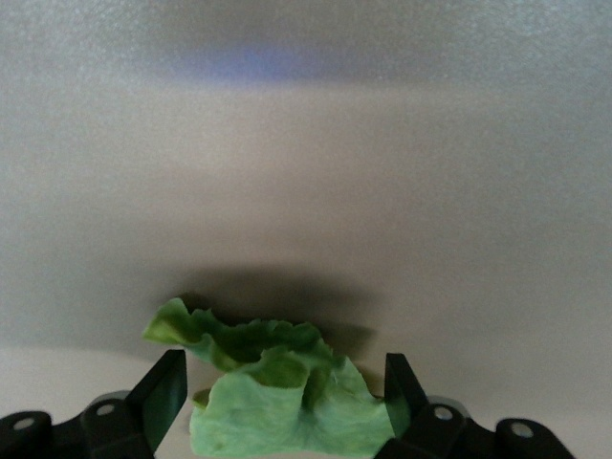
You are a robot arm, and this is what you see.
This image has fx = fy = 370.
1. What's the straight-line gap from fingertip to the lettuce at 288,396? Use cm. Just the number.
3.4
